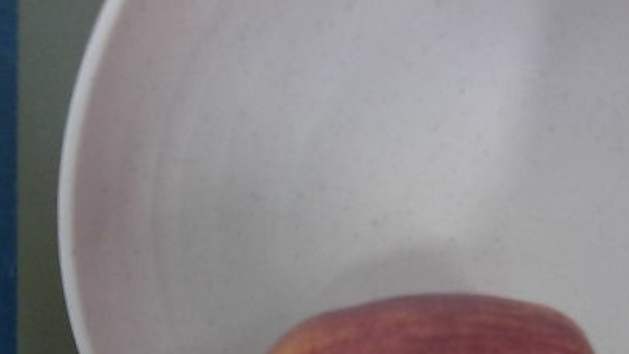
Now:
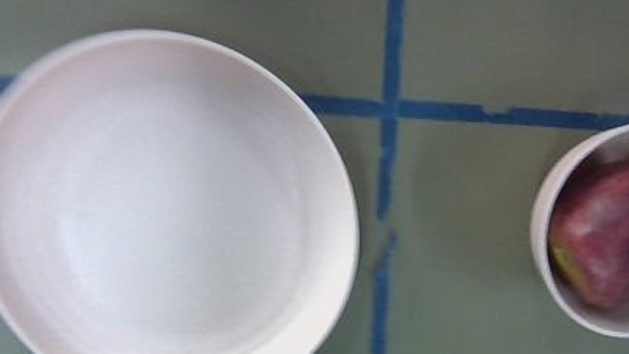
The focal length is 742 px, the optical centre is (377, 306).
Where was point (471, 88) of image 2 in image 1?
out of view
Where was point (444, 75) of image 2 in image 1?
out of view
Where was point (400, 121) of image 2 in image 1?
out of view
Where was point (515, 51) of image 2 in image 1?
out of view
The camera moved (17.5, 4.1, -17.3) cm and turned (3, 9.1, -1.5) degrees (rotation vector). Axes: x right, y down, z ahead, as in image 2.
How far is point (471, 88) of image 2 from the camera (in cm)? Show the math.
Match in image 1: out of view, so can't triangulate
Estimated depth ≈ 38.2 cm
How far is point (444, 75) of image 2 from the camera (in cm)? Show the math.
Match in image 1: out of view, so can't triangulate
Estimated depth ≈ 37.7 cm
